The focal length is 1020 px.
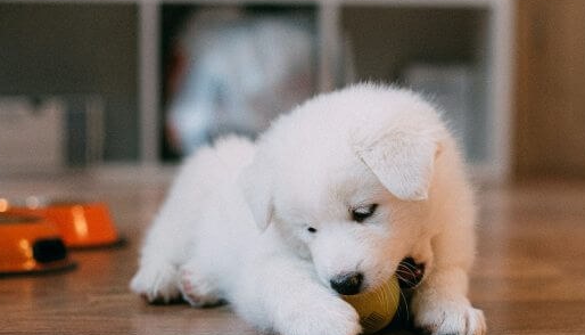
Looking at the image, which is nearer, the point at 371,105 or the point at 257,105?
the point at 371,105

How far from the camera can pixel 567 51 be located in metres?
5.93

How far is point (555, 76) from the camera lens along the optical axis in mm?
5974

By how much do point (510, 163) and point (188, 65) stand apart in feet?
6.20

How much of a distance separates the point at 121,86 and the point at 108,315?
3714 mm

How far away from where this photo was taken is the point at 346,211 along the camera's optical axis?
4.52 feet

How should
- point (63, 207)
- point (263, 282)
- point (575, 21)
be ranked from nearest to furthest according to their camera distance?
point (263, 282) < point (63, 207) < point (575, 21)

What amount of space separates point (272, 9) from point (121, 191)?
1346 millimetres

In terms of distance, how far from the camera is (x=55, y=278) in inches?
79.8

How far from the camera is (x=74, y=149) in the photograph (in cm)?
496

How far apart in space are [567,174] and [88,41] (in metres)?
2.77

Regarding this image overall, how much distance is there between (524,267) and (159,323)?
1002 millimetres

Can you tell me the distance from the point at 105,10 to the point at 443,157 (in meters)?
4.02

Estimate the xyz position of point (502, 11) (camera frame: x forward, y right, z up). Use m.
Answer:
(5.14, 1.04, 0.77)

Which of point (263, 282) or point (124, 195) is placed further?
point (124, 195)

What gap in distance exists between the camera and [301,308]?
1374 millimetres

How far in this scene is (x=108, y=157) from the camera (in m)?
5.11

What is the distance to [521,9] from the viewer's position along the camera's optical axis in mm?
6036

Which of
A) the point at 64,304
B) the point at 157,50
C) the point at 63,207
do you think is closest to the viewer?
the point at 64,304

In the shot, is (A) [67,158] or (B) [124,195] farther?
(A) [67,158]

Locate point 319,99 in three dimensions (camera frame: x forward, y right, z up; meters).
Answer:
(1.63, 0.04, 0.11)

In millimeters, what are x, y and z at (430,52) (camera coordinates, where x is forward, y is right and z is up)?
(5573, 747, 619)

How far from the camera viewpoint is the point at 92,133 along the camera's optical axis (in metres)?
4.97
